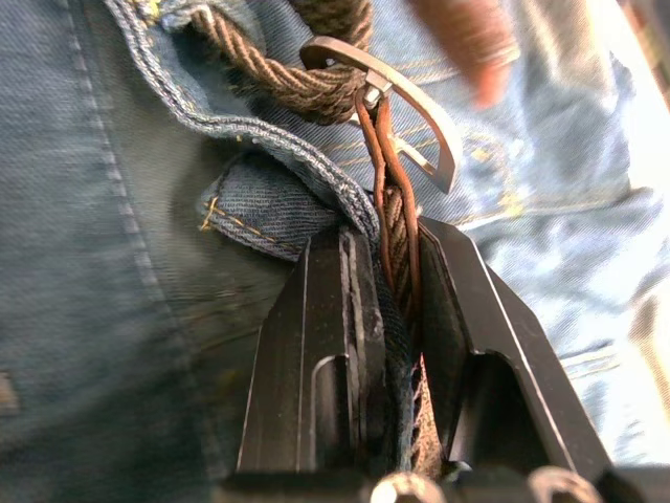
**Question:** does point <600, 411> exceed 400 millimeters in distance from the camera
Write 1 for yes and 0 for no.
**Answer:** 0

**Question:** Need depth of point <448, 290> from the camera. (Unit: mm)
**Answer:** It's 70 millimeters away.

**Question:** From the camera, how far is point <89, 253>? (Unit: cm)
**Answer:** Close to 9.6 centimeters.

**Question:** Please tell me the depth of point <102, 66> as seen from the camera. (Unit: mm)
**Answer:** Close to 105 millimeters.

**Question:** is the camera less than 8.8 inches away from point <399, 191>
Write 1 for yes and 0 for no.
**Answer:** 1

